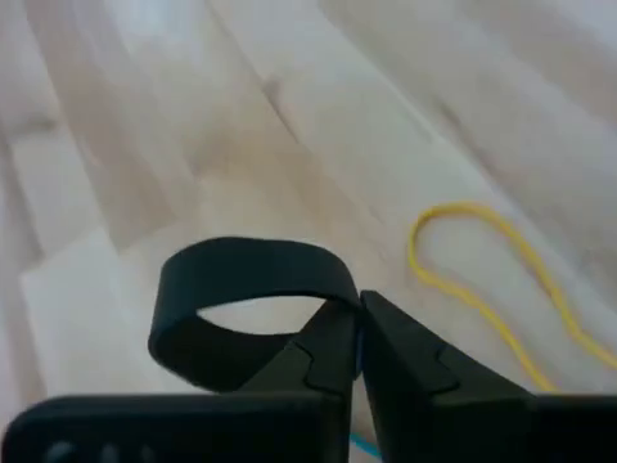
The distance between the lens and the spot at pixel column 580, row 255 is 12.9 cm.
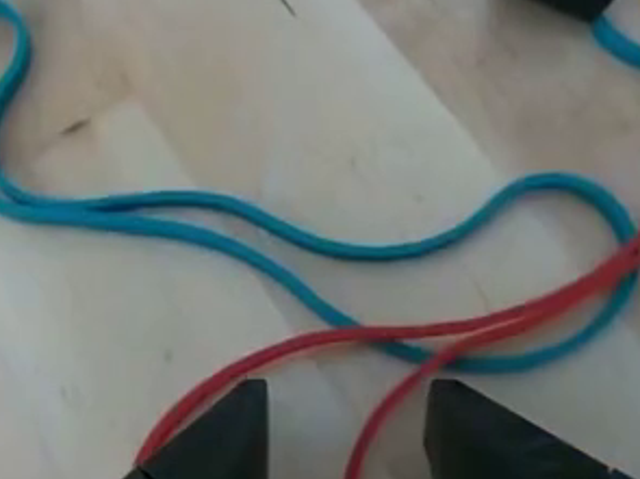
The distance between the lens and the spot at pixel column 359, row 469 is 10.6 cm.
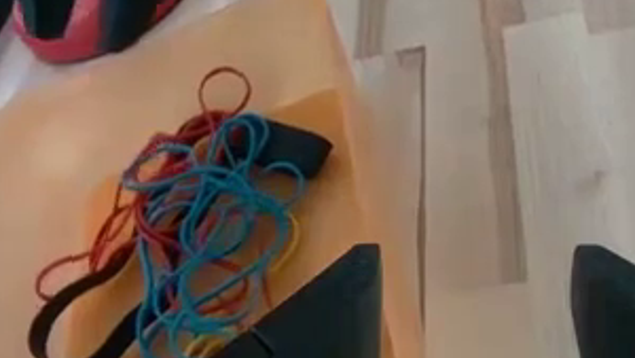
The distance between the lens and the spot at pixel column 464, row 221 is 30.0 cm.
